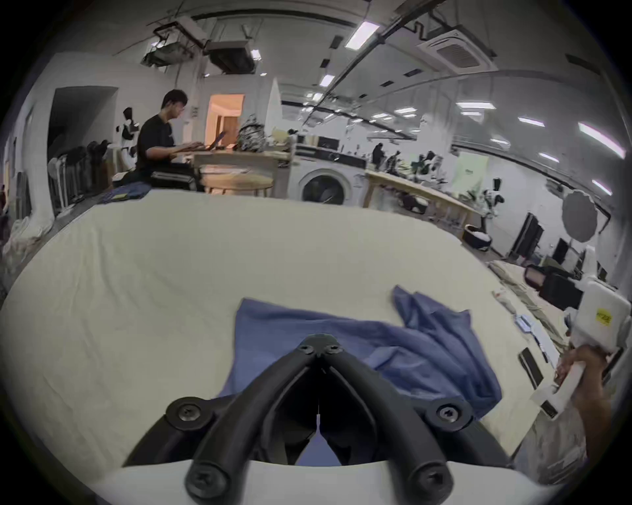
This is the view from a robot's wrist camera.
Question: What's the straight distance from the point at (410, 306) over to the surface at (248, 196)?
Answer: 82.1 cm

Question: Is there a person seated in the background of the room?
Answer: Yes, there is.

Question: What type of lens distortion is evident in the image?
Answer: Strong fisheye distortion

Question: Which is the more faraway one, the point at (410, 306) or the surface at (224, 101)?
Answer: The surface at (224, 101)

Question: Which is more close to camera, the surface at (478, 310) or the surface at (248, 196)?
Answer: The surface at (478, 310)

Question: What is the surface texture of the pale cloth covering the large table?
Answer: Mostly smooth, with slight wrinkles

